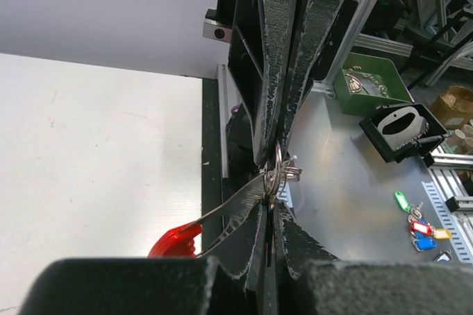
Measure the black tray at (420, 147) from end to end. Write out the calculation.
Physical span ≈ 15.7 cm
Edges: (385, 105), (423, 156)
Apparent span = √((423 - 385)² + (156 - 105)²) = 64 px
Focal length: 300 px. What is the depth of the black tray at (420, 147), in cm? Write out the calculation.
Distance from the camera = focal length · physical span / apparent span = 300 · 15.7 / 64 = 73.6 cm
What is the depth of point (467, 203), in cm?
67.9
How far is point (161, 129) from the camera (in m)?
0.59
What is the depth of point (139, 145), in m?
0.55
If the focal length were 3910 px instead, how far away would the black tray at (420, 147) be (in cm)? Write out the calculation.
Distance from the camera = focal length · physical span / apparent span = 3910 · 15.7 / 64 = 959.2 cm
